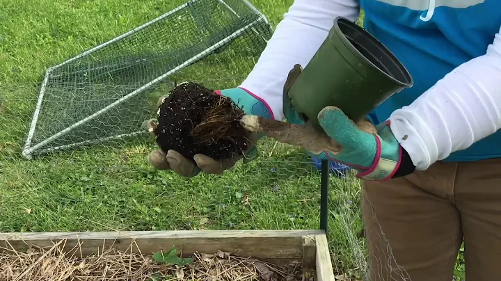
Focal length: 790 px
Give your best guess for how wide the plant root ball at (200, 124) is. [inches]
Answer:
Roughly 5in.
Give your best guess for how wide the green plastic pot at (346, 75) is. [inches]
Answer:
Roughly 7in.
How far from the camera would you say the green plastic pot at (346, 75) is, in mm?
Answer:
Somewhere near 1109mm.
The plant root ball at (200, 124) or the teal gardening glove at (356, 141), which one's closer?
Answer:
It's the teal gardening glove.
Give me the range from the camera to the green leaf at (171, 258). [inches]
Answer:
Around 66in.
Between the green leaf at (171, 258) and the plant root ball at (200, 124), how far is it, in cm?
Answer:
Roughly 42cm.
